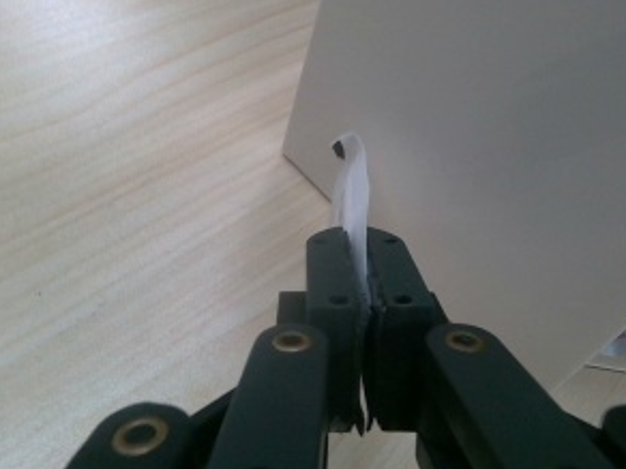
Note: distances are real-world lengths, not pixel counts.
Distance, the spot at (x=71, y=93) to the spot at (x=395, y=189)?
approximately 13 cm
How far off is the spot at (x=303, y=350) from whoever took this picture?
approximately 7 cm
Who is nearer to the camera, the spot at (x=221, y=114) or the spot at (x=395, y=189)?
the spot at (x=395, y=189)
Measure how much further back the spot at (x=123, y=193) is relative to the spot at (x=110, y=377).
approximately 3 cm
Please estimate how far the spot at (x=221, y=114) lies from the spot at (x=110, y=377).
approximately 11 cm
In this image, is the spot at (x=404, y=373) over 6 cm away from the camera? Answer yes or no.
yes
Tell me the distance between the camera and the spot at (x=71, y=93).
approximately 17 cm
